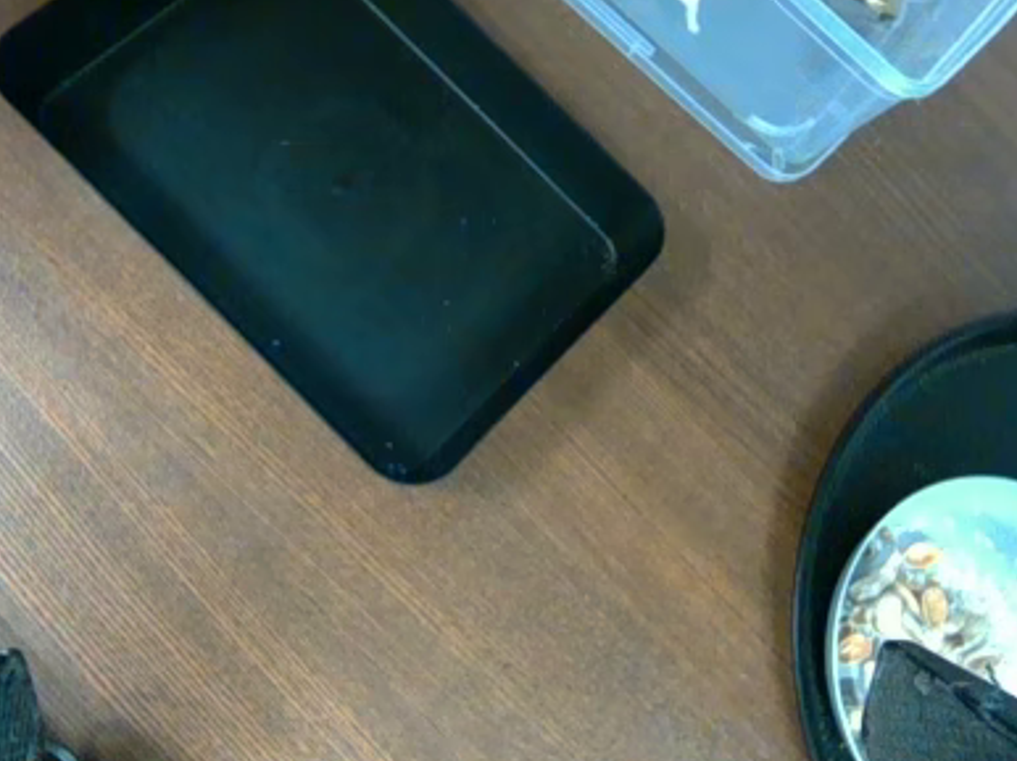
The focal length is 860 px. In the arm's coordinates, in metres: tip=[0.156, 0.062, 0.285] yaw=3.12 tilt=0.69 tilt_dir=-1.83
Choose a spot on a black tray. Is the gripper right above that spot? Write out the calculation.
Black tray: pixel (396, 217)
Spot straight below the gripper: (330, 600)
Error right in the picture ~ 0.025 m
Error up in the picture ~ 0.184 m
Picture right, in the arm's axes = (cos(yaw), sin(yaw)) = (cos(3.12), sin(3.12)) = (-1.000, 0.022)
Picture up, in the arm's axes = (-sin(yaw), cos(yaw)) = (-0.022, -1.000)
Move = error right * picture right + error up * picture up = 0.025 * (-1.000, 0.022) + 0.184 * (-0.022, -1.000) = (-0.029, -0.183) m
Target = tip + move = (0.156, 0.062) + (-0.029, -0.183) = (0.127, -0.121) m
Distance to move = sqrt((-0.029)**2 + (-0.183)**2) = 0.185 m
Lined up (within 0.02 m)? 0.185 >= 0.02, so no
